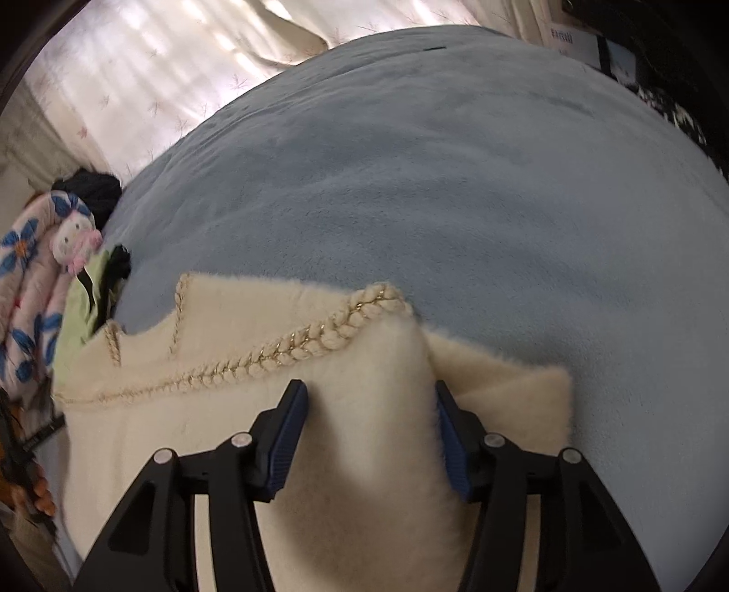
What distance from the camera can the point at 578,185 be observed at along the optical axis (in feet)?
0.45

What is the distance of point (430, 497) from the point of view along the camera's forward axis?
88 millimetres

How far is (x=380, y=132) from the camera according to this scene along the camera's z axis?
22.8cm

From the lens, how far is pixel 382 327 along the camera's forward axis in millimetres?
122

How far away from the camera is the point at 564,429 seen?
3.45 inches

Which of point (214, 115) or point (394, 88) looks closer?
point (394, 88)

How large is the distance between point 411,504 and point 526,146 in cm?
24.5

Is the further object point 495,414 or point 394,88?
point 394,88

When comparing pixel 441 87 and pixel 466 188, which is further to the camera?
pixel 441 87

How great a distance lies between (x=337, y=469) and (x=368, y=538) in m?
0.03

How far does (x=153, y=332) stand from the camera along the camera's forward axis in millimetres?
213

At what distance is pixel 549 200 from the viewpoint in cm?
14.1

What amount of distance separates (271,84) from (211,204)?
1.803 ft

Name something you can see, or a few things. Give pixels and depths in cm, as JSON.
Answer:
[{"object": "sweater", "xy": [182, 432], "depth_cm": 14.4}]

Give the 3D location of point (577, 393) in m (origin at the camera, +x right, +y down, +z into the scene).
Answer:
(0.096, 0.036, 0.095)

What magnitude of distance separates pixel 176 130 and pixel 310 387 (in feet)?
3.83

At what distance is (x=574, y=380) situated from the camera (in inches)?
3.87

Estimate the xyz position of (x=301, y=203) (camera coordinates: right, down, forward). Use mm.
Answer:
(-53, -91, 217)
